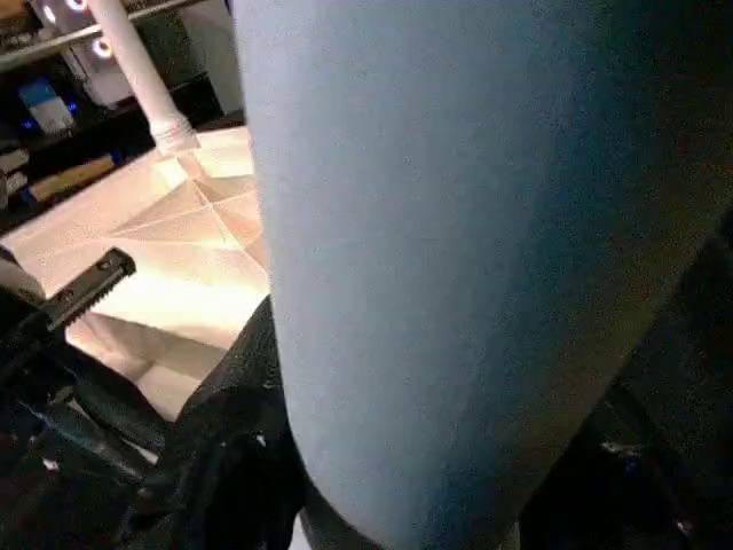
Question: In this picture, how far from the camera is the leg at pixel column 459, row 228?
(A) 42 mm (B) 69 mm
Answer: A

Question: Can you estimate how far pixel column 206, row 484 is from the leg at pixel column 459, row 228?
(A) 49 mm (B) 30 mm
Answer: A

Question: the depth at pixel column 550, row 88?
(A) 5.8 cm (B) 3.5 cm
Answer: B

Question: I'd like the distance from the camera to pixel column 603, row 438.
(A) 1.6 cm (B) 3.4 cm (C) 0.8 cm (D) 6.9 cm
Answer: D

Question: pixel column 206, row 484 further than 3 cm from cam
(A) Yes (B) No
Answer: A

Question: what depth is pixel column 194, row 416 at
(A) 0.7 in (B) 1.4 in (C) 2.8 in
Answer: C

